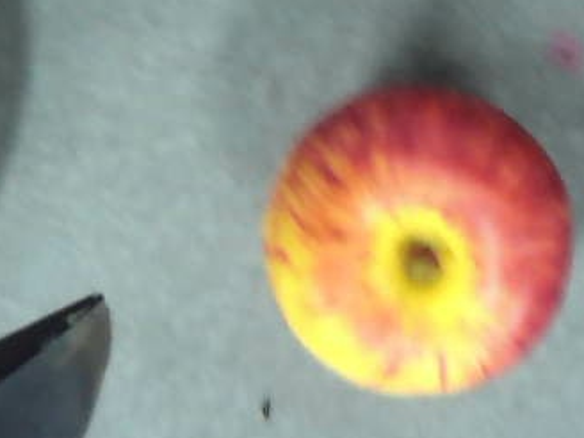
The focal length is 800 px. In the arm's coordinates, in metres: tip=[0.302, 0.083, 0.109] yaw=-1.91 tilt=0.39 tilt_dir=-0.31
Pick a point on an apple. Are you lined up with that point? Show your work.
Apple: pixel (419, 241)
Going straight down, the gripper lands at: (403, 287)
Offset right in the picture: about 0.003 m
Offset up in the picture: about 0.010 m
Picture right, in the arm's axes = (cos(yaw), sin(yaw)) = (cos(-1.91), sin(-1.91)) = (-0.333, -0.943)
Picture up, in the arm's axes = (-sin(yaw), cos(yaw)) = (0.943, -0.333)
Move = offset right * picture right + offset up * picture up = 0.003 * (-0.333, -0.943) + 0.010 * (0.943, -0.333) = (0.008, -0.006) m
New position = tip + move = (0.302, 0.083) + (0.008, -0.006) = (0.310, 0.077) m
Length of the move = sqrt(0.008^2 + (-0.006)^2) = 0.010 m
Lined up (within 0.02 m)? 0.010 < 0.02, so yes
